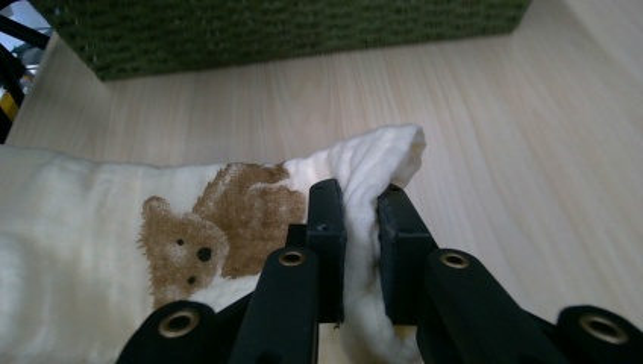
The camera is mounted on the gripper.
the point at (510, 69) distance to camera (cm)	28
the point at (555, 173) or the point at (398, 228) in front	point at (398, 228)
less depth (the point at (627, 91) vs the point at (575, 226))	point at (575, 226)
depth reading for the point at (555, 214) (cm)	21
distance the point at (129, 134) to the point at (575, 226) (cm)	32
range to the point at (129, 134) (cm)	26
the point at (555, 173) distance from the point at (398, 228) (cm)	21
